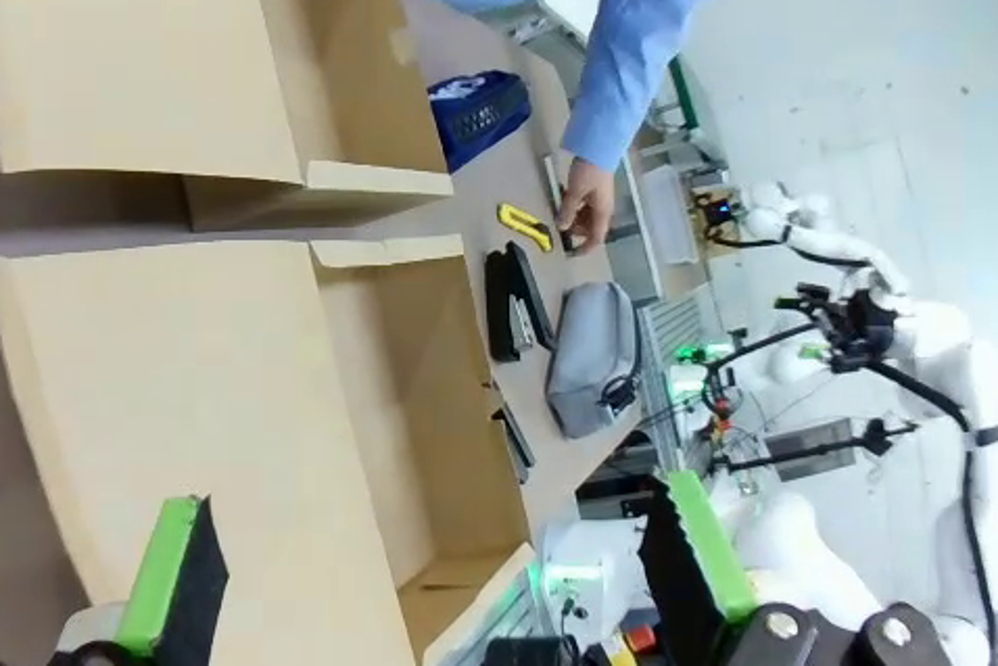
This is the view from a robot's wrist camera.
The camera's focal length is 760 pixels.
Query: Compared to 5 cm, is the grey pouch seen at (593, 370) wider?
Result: Yes
